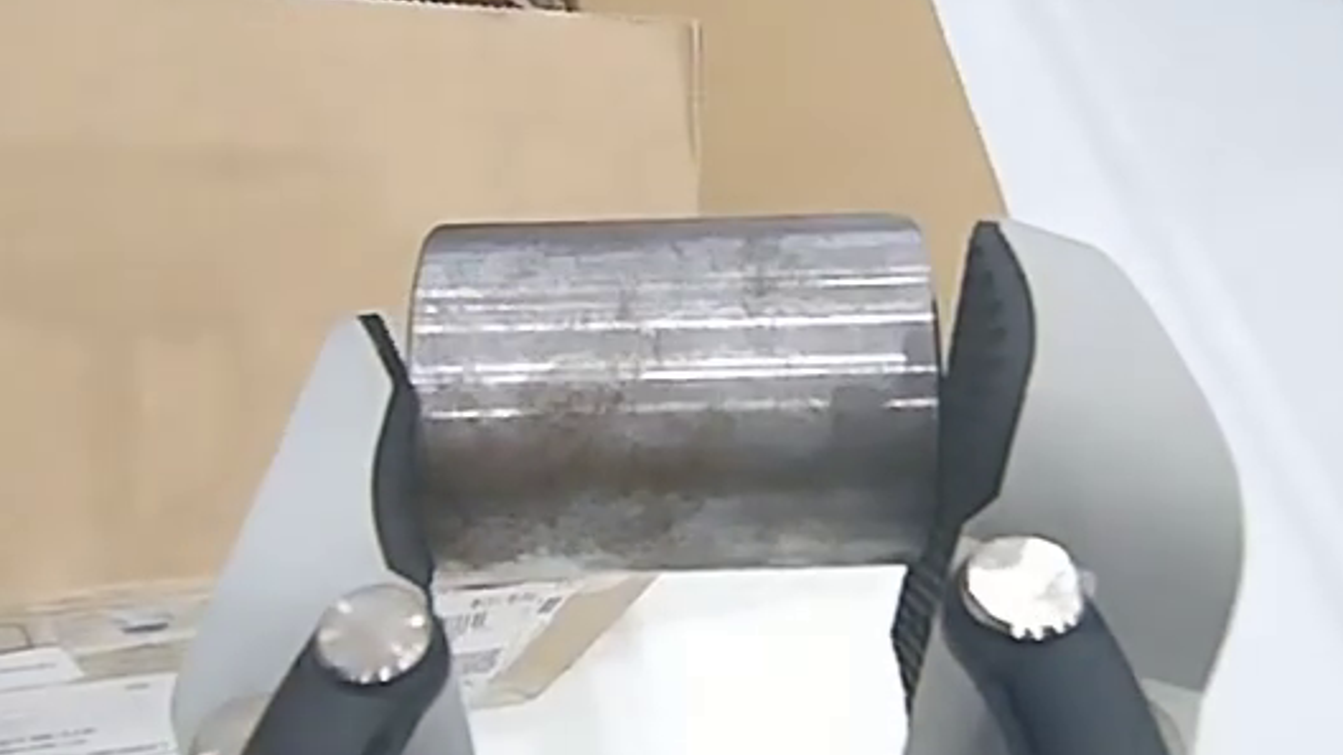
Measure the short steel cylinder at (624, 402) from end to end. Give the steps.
True size ≈ 5.0 cm
Endpoints: (384, 408), (938, 396)
Size in the image = sqrt((938 - 384)^2 + (408 - 396)^2) = 554 px
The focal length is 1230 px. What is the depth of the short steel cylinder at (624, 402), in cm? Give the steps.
Distance = focal length * true size / size in the image = 1230 * 5.0 / 554 = 11.1 cm
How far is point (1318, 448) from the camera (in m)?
1.45
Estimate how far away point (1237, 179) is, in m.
1.65
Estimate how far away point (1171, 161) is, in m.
1.61
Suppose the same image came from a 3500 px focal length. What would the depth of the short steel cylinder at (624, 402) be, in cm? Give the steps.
Distance = focal length * true size / size in the image = 3500 * 5.0 / 554 = 31.6 cm
